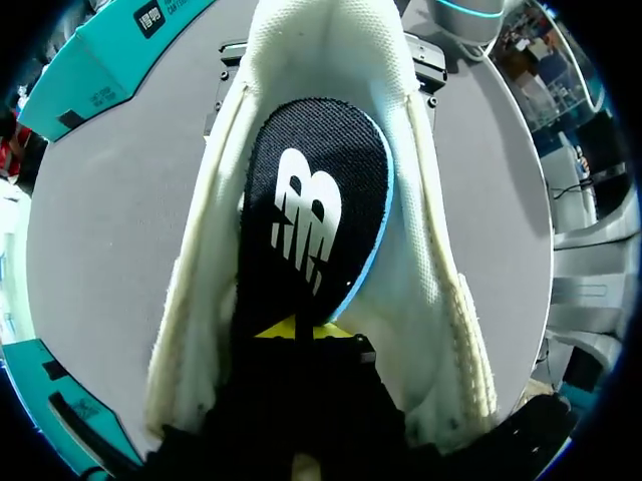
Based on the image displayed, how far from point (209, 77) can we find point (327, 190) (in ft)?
0.64

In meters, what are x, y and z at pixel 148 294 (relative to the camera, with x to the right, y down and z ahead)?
(-0.131, 0.043, 0.127)

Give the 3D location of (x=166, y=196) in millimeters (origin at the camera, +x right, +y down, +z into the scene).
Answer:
(-116, -34, 135)

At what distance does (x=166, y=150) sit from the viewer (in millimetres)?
138

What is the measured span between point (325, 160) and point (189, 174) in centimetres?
11.8

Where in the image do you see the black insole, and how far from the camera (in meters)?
(312, 200), 0.085 meters

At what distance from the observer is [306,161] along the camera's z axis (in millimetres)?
82

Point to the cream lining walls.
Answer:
[431, 252]

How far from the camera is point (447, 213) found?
15.0 centimetres

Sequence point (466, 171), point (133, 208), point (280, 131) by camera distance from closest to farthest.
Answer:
1. point (280, 131)
2. point (133, 208)
3. point (466, 171)

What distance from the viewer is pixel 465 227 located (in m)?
0.15

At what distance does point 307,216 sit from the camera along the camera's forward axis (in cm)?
8.7

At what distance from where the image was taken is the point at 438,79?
7.5cm

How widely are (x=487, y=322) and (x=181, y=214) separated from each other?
0.942 ft

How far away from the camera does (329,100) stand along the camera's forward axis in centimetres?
7.2

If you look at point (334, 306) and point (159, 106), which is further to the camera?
point (159, 106)

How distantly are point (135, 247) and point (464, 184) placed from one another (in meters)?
0.29

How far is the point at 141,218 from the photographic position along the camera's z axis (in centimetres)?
13.1

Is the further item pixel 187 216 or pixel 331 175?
pixel 187 216
